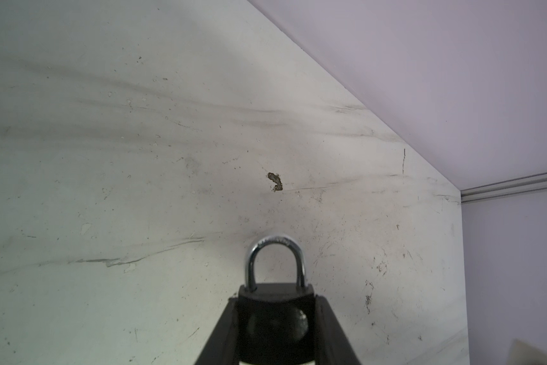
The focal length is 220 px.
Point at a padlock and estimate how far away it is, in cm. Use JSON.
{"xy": [276, 308], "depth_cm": 8.4}
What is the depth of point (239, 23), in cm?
36.8
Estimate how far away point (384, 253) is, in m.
0.424
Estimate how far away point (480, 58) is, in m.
0.378
